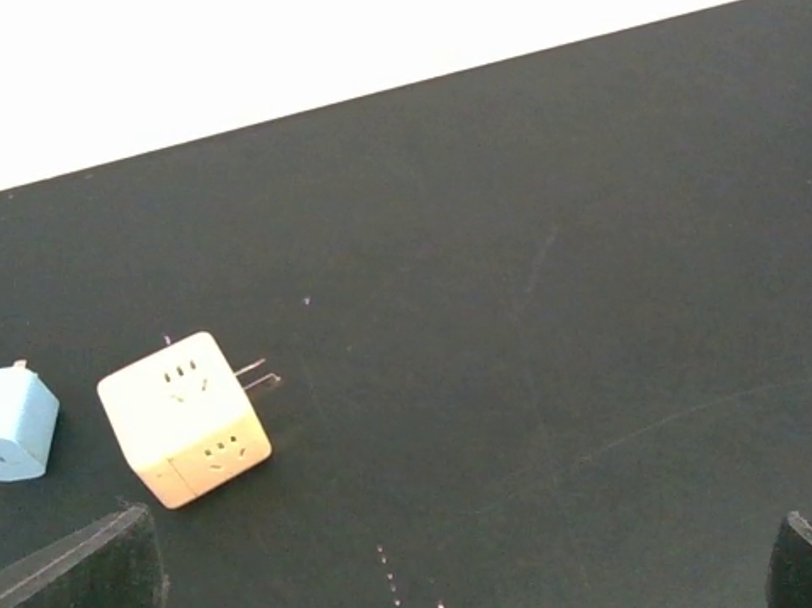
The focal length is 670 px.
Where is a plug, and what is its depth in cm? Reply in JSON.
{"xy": [179, 410], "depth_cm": 30.5}
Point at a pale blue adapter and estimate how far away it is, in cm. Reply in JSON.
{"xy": [5, 435], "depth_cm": 31.4}
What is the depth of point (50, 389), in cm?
37.8
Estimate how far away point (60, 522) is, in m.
0.33
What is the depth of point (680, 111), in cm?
54.1
